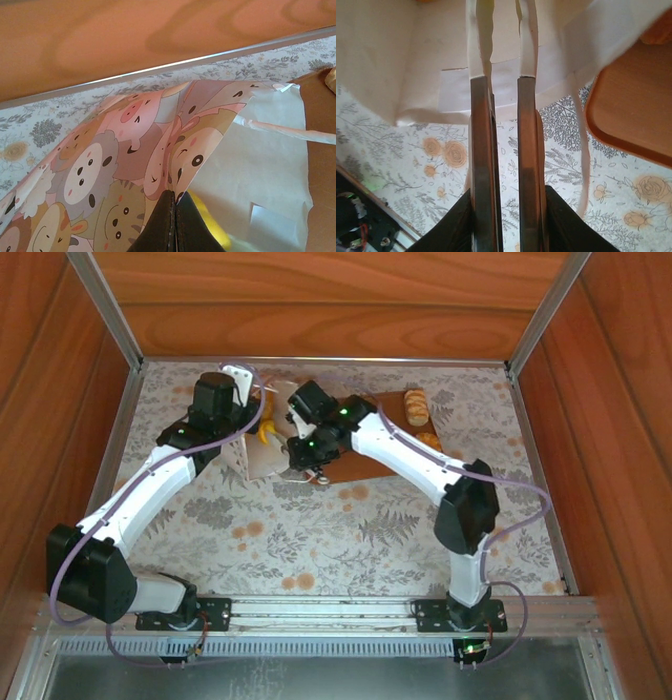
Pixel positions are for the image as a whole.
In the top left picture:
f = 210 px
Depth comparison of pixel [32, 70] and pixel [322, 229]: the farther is pixel [32, 70].
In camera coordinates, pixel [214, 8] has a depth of 447mm.
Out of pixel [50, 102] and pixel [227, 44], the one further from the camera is pixel [227, 44].
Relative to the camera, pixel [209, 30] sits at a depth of 487mm.
